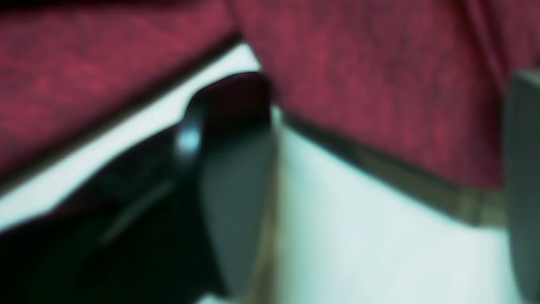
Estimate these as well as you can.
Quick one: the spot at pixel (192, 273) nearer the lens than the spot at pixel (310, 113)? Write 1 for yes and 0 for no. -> 1
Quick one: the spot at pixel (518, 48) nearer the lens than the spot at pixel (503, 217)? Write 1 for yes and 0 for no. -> 1
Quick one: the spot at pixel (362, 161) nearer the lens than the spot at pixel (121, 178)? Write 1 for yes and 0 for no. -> 0
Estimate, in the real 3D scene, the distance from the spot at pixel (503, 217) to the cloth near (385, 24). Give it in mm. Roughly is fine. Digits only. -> 59
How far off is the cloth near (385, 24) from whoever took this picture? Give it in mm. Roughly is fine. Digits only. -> 113
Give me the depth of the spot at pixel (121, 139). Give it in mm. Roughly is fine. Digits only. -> 127
